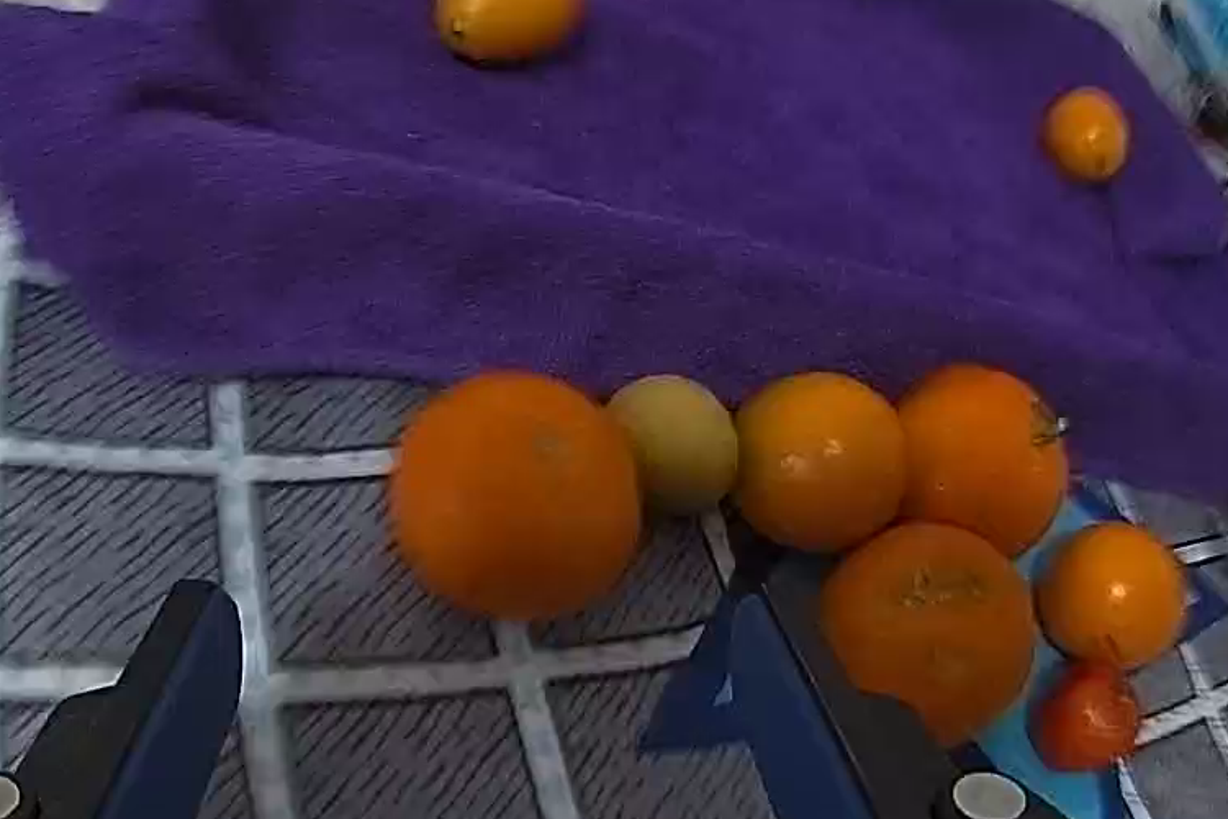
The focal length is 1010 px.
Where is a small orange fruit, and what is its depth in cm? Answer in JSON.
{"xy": [510, 488], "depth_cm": 14.5}
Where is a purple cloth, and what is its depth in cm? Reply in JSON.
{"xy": [783, 156], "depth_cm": 26.1}
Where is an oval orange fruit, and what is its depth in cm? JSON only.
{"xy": [929, 621], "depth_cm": 14.9}
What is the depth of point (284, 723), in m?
0.14
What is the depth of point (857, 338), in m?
0.18
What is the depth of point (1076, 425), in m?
0.20
